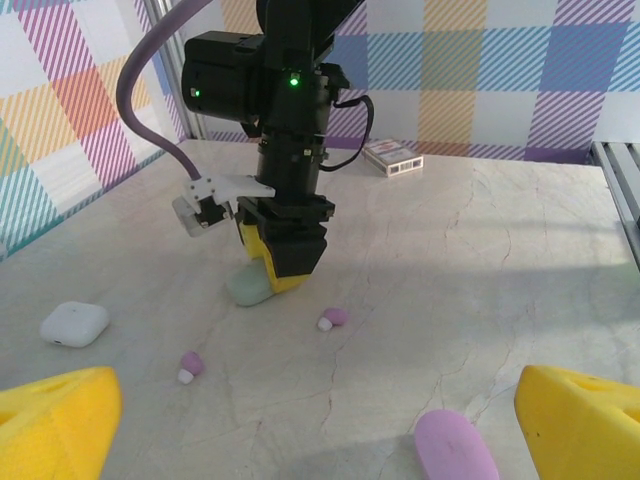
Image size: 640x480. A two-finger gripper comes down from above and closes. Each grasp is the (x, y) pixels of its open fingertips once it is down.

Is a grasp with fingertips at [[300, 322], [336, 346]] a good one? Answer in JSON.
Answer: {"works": false, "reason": "slips"}

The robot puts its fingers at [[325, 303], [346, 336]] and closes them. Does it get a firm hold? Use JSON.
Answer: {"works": true}

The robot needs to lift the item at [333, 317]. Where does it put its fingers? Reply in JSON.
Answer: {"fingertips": [[317, 302], [346, 342]]}

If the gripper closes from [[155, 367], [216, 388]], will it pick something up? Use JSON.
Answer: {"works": true}

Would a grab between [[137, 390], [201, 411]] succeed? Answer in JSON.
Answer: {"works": false, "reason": "misses"}

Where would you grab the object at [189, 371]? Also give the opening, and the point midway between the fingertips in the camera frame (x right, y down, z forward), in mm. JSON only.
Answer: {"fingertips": [[170, 359], [213, 380]], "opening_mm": 49, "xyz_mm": [-104, 108, 329]}

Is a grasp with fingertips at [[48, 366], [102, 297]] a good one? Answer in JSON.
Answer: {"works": true}

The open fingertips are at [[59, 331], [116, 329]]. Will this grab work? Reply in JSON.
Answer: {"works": false, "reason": "finger_hits_object"}

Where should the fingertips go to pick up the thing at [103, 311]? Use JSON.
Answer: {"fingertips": [[42, 364], [105, 298]]}

